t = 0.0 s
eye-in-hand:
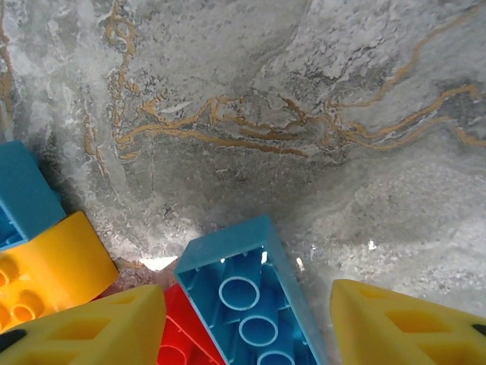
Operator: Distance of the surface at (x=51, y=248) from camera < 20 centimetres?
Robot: yes
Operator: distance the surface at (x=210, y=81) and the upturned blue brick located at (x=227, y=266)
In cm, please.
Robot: about 6.0 centimetres
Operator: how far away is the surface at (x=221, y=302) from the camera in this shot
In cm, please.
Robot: about 10.3 centimetres
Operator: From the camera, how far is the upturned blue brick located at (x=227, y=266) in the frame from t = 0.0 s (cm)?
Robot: about 9.6 centimetres
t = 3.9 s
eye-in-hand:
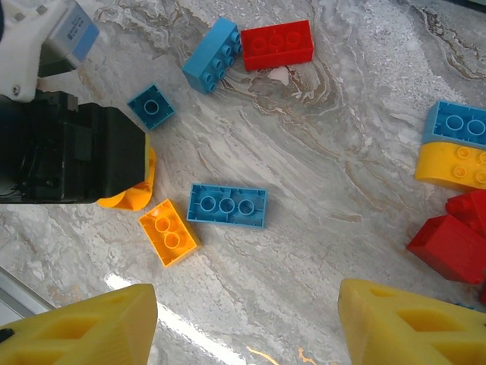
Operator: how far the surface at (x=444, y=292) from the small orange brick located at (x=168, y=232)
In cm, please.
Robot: about 22.4 centimetres
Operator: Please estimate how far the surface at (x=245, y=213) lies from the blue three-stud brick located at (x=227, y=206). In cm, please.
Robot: about 1.6 centimetres
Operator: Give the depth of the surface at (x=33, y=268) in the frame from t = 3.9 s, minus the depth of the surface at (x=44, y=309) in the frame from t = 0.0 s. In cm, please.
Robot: 16.8 centimetres
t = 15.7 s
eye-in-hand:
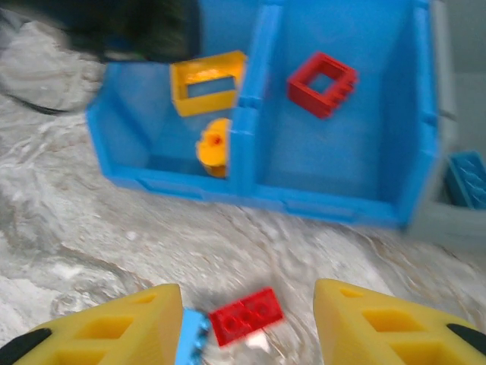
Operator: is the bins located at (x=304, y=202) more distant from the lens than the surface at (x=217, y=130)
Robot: no
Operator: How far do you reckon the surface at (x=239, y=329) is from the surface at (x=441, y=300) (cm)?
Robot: about 19.1 centimetres
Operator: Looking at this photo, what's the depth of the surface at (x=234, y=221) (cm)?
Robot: about 33.3 centimetres
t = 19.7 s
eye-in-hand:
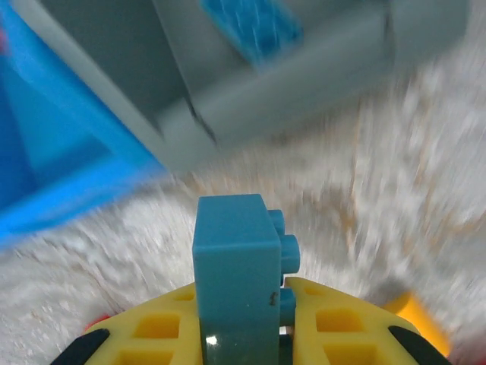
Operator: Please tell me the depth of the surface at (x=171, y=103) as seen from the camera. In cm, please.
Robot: about 15.9 centimetres
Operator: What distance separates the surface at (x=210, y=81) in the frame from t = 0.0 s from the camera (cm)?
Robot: about 9.5 centimetres
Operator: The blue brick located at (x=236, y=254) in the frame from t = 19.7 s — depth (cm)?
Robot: about 6.3 centimetres
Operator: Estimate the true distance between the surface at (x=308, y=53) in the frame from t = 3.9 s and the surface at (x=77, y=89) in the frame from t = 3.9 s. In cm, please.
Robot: about 24.1 centimetres
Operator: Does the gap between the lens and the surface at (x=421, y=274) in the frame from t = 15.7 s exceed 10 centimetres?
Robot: yes
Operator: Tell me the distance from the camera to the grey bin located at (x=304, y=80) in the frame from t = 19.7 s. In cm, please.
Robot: about 13.5 centimetres
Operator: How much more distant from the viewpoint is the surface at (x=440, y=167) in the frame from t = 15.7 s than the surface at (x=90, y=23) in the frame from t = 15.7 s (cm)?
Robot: about 5.6 centimetres
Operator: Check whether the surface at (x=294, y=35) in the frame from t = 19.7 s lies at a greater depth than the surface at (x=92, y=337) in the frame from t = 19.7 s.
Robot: yes
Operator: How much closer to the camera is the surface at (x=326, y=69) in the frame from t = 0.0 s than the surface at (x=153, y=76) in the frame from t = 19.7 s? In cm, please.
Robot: 6.3 centimetres
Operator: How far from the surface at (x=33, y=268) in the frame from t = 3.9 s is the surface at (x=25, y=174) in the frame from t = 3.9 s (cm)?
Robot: about 16.6 centimetres
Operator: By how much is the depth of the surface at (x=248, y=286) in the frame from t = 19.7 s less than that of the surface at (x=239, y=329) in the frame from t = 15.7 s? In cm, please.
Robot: 20.3 centimetres
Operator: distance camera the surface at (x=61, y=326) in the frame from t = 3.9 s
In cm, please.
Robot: about 7.0 centimetres
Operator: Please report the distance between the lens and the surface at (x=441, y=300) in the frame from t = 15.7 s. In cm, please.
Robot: about 27.6 centimetres
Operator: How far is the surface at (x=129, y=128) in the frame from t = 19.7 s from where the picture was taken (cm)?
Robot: about 13.5 centimetres
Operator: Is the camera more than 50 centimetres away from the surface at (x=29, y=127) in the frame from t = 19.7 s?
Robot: no
